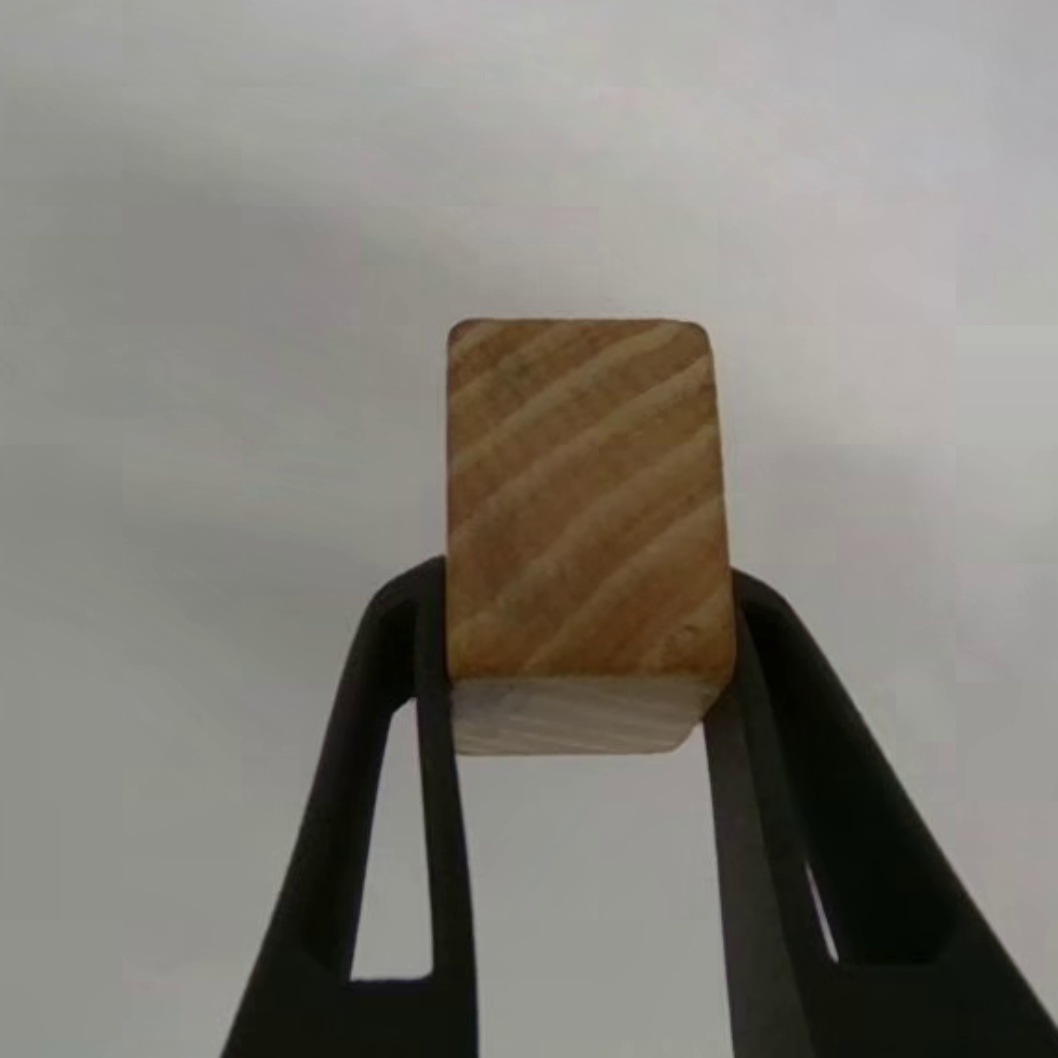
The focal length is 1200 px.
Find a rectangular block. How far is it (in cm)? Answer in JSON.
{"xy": [592, 597], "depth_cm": 11.0}
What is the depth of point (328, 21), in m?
0.189
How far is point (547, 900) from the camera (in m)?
0.253
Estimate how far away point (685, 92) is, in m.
0.195
